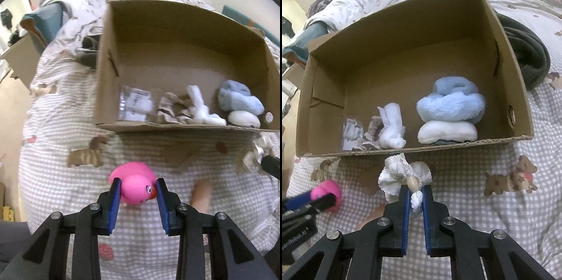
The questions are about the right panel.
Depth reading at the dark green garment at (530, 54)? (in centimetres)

18.4

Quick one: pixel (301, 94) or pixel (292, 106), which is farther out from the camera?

pixel (292, 106)

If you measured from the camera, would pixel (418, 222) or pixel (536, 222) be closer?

pixel (536, 222)

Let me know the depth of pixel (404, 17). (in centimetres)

17.5

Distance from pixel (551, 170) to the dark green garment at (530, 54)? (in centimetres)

17.5

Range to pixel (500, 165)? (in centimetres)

18.0

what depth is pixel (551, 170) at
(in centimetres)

14.5

